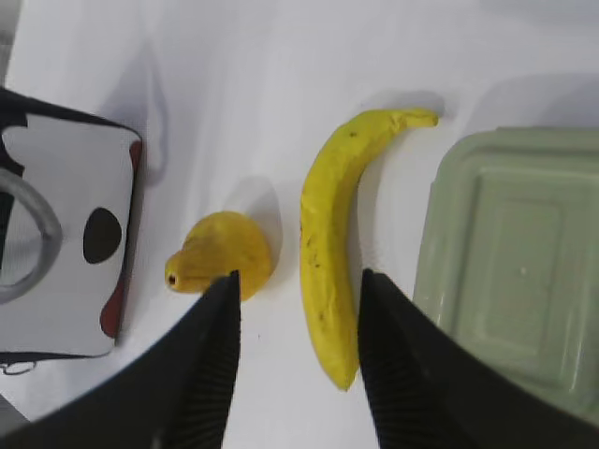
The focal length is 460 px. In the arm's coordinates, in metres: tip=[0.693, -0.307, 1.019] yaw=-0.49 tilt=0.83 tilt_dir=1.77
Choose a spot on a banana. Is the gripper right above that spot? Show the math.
Banana: at (335, 248)
Where the gripper would land: (451, 295)
Error right in the picture: about -0.087 m
Error up in the picture: about 0.032 m
Picture right, in the arm's axes = (cos(yaw), sin(yaw)) = (cos(-0.49), sin(-0.49)) = (0.882, -0.471)
Picture up, in the arm's axes = (-sin(yaw), cos(yaw)) = (0.471, 0.882)
Move = error right * picture right + error up * picture up = -0.087 * (0.882, -0.471) + 0.032 * (0.471, 0.882) = (-0.062, 0.069) m
Goal = tip + move = (0.693, -0.307) + (-0.062, 0.069) = (0.631, -0.238) m
Distance to move = sqrt((-0.062)^2 + 0.069^2) = 0.093 m
Lined up (within 0.02 m)? 0.093 >= 0.02, so no
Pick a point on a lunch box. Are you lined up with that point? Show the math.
Lunch box: at (510, 305)
Where the gripper would land: (451, 295)
Error right in the picture: about 0.028 m
Error up in the picture: about -0.006 m
Picture right, in the arm's axes = (cos(yaw), sin(yaw)) = (cos(-0.49), sin(-0.49)) = (0.882, -0.471)
Picture up, in the arm's axes = (-sin(yaw), cos(yaw)) = (0.471, 0.882)
Move = error right * picture right + error up * picture up = 0.028 * (0.882, -0.471) + (-0.006) * (0.471, 0.882) = (0.022, -0.018) m
Goal = tip + move = (0.693, -0.307) + (0.022, -0.018) = (0.715, -0.325) m
Distance to move = sqrt(0.022^2 + (-0.018)^2) = 0.028 m
Lined up (within 0.02 m)? 0.028 >= 0.02, so no
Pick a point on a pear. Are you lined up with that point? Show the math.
Pear: at (221, 255)
Where the gripper would land: (451, 295)
Error right in the picture: about -0.170 m
Error up in the picture: about 0.028 m
Picture right, in the arm's axes = (cos(yaw), sin(yaw)) = (cos(-0.49), sin(-0.49)) = (0.882, -0.471)
Picture up, in the arm's axes = (-sin(yaw), cos(yaw)) = (0.471, 0.882)
Move = error right * picture right + error up * picture up = -0.170 * (0.882, -0.471) + 0.028 * (0.471, 0.882) = (-0.137, 0.105) m
Goal = tip + move = (0.693, -0.307) + (-0.137, 0.105) = (0.556, -0.202) m
Distance to move = sqrt((-0.137)^2 + 0.105^2) = 0.173 m
Lined up (within 0.02 m)? 0.173 >= 0.02, so no
